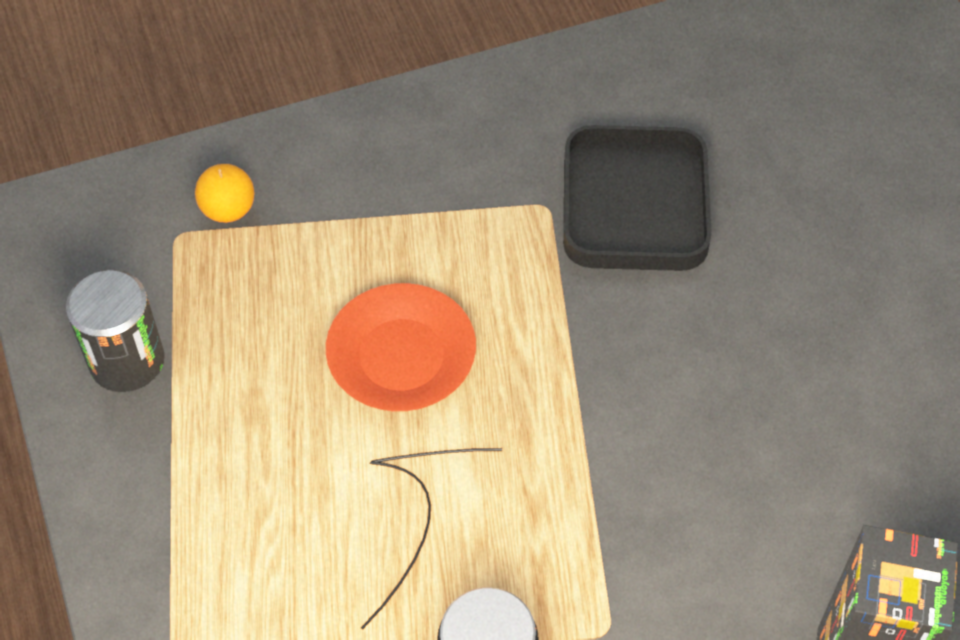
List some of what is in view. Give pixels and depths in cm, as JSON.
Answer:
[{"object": "can", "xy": [115, 330], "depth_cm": 150.4}]

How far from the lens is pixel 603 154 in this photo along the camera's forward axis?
1.746 meters

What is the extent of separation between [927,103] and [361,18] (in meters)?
1.481

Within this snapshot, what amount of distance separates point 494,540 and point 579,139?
1.544ft

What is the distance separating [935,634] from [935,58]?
2.607 feet

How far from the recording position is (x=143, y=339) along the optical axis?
154.0 centimetres

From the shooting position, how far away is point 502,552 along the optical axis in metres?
1.499

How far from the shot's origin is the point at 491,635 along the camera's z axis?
4.264ft

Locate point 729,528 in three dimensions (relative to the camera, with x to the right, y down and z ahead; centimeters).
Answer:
(22.9, 19.2, 151.4)

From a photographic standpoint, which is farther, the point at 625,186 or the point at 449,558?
the point at 625,186

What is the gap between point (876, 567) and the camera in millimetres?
1264

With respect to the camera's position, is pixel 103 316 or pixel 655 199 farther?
pixel 655 199

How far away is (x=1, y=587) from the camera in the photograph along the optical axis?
8.001 ft

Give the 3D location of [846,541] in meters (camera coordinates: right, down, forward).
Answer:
(0.335, 0.203, 1.507)

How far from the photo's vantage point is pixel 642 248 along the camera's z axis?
5.513 feet

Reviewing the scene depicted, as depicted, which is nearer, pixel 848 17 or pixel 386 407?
pixel 386 407

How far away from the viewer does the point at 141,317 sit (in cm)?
151.7

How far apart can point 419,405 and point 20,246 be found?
1.510ft
